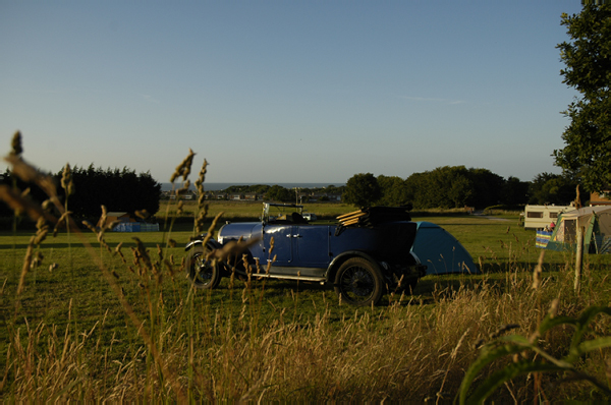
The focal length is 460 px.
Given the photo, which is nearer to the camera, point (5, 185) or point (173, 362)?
point (5, 185)

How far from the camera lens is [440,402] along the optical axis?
244cm

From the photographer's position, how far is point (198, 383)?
2.27m

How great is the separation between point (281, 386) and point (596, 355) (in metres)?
2.12

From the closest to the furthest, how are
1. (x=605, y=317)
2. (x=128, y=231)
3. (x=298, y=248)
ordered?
1. (x=605, y=317)
2. (x=298, y=248)
3. (x=128, y=231)

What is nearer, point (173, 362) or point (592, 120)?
point (173, 362)

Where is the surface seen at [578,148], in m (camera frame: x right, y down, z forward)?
(8.87, -1.77, 14.78)

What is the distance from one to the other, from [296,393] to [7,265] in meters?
10.9

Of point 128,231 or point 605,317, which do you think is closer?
point 605,317

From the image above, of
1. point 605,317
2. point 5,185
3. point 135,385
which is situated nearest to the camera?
point 5,185

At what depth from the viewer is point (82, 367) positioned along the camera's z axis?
2189 millimetres

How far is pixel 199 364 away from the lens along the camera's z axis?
2299 mm

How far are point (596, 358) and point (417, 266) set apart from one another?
436 centimetres

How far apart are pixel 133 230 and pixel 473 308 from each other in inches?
1270

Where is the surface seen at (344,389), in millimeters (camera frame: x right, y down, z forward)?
(218, 1041, 2539)

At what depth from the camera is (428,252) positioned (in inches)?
407

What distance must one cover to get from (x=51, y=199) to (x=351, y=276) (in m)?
6.03

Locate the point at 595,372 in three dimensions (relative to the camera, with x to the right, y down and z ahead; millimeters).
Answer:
(1721, 1013, 2707)

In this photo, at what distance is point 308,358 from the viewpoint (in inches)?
102

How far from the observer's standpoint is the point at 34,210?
2.74ft

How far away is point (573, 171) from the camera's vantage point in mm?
16188

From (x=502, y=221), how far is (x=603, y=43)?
30.3 metres

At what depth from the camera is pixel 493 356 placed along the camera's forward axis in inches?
27.6
